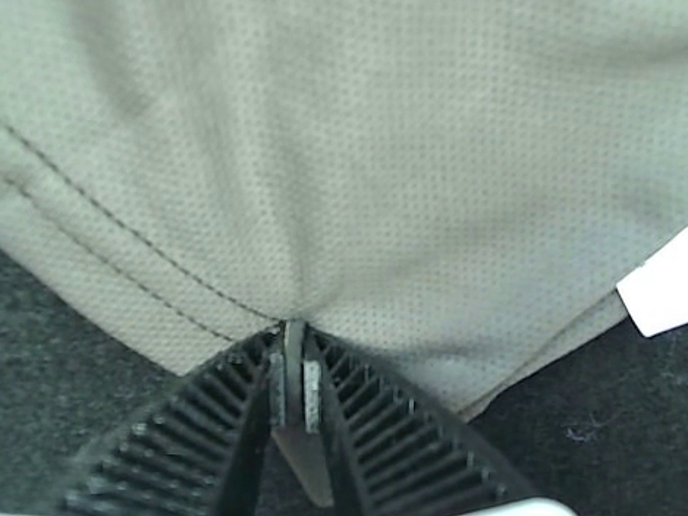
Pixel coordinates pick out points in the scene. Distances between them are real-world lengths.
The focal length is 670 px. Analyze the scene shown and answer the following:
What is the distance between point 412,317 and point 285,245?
0.03 m

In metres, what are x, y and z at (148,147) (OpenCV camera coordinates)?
(-0.034, -0.019, 0.116)

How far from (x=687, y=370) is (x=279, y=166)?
9.5 centimetres

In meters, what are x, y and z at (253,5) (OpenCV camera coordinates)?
(-0.015, -0.041, 0.108)

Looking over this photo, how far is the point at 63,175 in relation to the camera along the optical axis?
0.12 m

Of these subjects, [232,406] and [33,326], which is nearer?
[232,406]

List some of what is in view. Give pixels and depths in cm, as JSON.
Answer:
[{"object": "white tag", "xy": [678, 282], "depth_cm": 12.2}]

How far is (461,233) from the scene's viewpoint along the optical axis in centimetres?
11.7

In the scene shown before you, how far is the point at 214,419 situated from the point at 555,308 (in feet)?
0.20

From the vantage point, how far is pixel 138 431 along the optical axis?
0.09 metres

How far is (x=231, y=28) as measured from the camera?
0.11m

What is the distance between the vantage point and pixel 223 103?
11.3 cm

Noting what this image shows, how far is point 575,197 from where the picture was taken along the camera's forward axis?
0.12 metres

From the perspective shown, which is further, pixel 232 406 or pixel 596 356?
pixel 596 356

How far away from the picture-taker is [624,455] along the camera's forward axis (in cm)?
14.7

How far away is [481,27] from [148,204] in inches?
2.52

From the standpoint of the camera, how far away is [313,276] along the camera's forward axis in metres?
0.12
